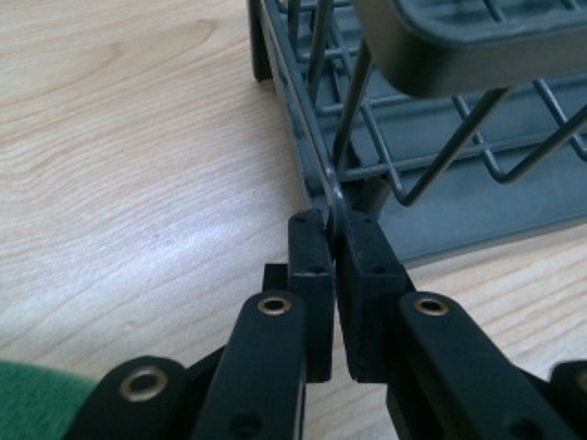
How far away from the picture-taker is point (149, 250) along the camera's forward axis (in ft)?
0.444

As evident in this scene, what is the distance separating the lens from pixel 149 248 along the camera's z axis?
135 mm

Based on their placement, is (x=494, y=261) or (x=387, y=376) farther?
(x=494, y=261)

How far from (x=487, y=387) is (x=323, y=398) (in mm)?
80

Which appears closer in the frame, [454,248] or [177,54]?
[454,248]

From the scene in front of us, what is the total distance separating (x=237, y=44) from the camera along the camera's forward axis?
0.570ft

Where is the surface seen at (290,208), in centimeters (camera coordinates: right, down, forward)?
(-0.1, -0.4, 14.5)

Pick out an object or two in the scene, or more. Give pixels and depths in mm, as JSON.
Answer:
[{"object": "rack", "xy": [332, 187], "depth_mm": 85}]

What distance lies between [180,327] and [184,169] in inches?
2.26

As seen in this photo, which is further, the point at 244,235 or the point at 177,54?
the point at 177,54

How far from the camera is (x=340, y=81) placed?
133mm

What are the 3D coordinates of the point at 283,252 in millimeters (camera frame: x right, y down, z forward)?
(-4, 11, 139)

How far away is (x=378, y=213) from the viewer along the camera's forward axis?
11.3 cm

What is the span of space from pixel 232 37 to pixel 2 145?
10.1 cm

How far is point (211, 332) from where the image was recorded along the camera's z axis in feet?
0.415

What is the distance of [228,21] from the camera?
0.179 metres

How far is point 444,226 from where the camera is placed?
5.09 inches

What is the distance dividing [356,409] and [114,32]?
0.582ft
